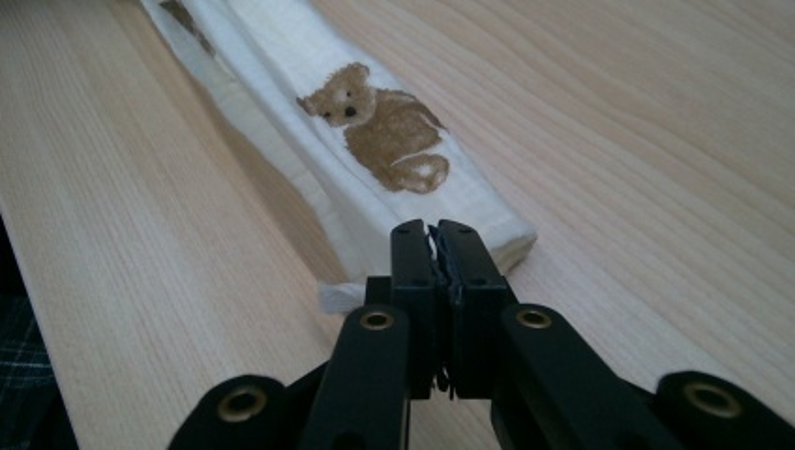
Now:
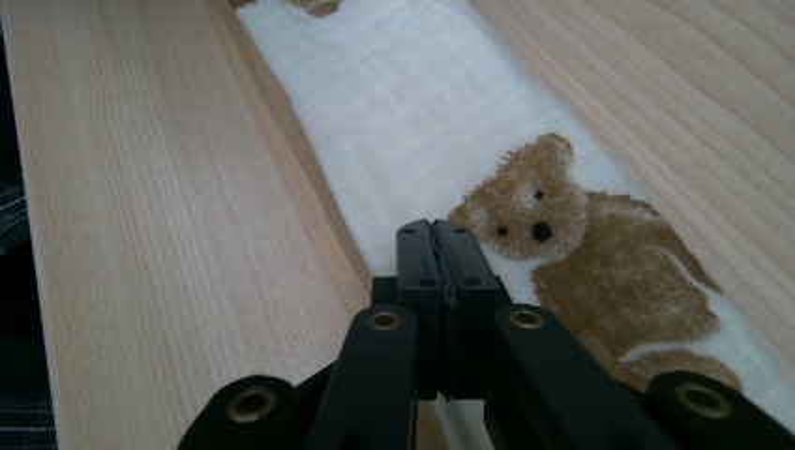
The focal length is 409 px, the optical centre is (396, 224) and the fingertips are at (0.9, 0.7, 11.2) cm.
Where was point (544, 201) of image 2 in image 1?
[352, 97]
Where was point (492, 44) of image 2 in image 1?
[319, 18]
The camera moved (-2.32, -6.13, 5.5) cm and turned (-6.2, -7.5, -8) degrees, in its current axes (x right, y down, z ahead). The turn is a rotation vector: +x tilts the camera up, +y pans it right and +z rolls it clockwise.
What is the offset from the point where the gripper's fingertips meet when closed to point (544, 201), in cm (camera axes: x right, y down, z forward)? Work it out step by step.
In image 1: (352, 97)
Lens distortion: small
Without the rotation = (352, 97) rotated by (6.2, 7.5, 8) degrees = (427, 46)
Disparity in y = 46 - 201 = -155 px
Pixels from centre = 46 - 224 = -178 px
Depth = (focal length * move down - pixels from centre * move ahead) / disparity = (409 * (-6.13) - (-178) * 5.5) / (-155) = (-2507.17 - (-979)) / (-155) = -1528.17 / (-155) = 9.9 cm
Right of the camera = (x - centre x) * depth / focal length = (544 - 396) * 9.9 / 409 = 3.6 cm
Down from the camera = (y - centre y) * depth / focal length = (201 - 224) * 9.9 / 409 = -0.6 cm
Offset = (right, down, depth) - fingertips = (3.6, -0.6, 9.9) - (0.9, 0.7, 11.2) = (2.7, -1.3, -1.3) cm
Is that point where the fingertips would close? maybe
